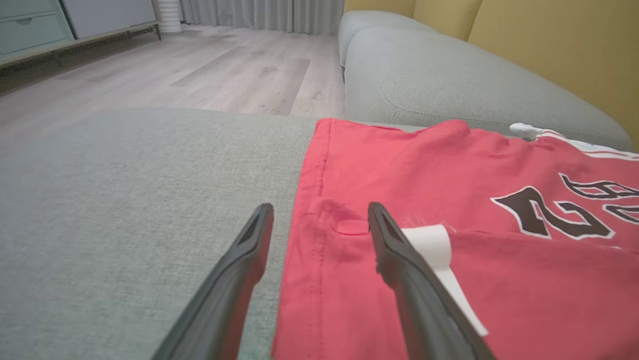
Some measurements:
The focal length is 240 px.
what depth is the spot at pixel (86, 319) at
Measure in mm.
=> 107 millimetres
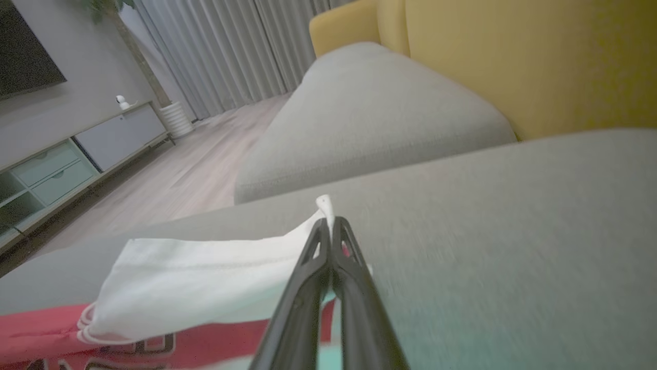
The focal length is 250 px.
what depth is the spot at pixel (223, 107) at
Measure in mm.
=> 3468 millimetres
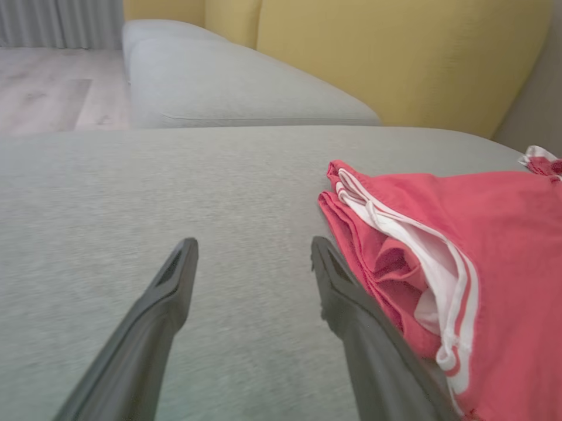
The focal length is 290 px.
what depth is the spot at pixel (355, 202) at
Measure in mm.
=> 215 millimetres
